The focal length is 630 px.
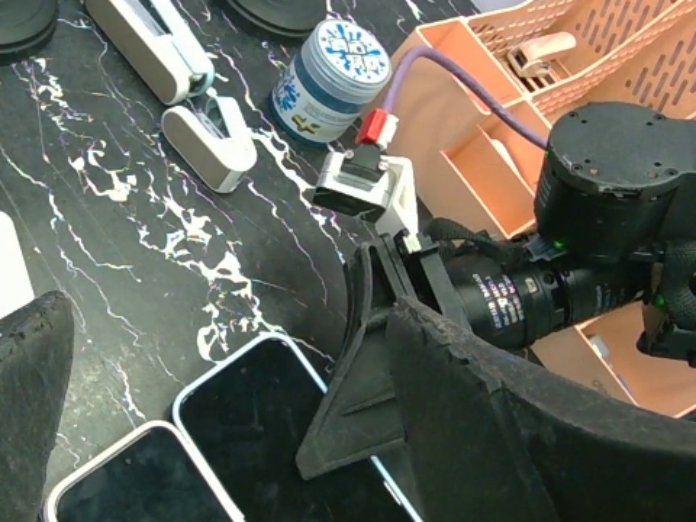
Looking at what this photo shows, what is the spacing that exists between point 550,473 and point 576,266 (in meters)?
0.279

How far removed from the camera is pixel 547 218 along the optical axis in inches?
12.70

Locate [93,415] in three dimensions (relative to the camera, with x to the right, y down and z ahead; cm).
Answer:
(-12.8, 7.8, 30.1)

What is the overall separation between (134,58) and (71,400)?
240 mm

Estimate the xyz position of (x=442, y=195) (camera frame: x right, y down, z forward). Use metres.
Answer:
(0.071, -0.052, 0.508)

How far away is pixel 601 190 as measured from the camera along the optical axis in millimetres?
288

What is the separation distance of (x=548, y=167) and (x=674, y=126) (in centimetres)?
5.5

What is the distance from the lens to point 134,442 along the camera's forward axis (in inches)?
11.65

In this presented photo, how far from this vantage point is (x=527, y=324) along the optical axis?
338 millimetres

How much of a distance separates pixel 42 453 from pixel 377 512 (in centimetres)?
27.4

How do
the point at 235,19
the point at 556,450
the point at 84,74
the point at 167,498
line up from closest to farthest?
the point at 556,450 < the point at 167,498 < the point at 84,74 < the point at 235,19

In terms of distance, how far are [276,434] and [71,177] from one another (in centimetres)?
19.1

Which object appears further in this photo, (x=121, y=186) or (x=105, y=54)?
(x=105, y=54)

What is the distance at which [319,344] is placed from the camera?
40.1 centimetres

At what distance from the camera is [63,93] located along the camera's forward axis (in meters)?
0.377

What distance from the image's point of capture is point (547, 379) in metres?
0.102

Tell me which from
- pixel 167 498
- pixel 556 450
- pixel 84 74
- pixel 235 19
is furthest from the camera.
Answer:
pixel 235 19

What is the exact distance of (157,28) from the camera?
1.357 ft

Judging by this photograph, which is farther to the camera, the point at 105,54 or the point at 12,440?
the point at 105,54

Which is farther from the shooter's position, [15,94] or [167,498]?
[15,94]

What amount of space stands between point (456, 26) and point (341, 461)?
35.5 centimetres

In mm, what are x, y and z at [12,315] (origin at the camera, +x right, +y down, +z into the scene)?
(-67, 11, 117)

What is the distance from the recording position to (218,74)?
0.463 meters
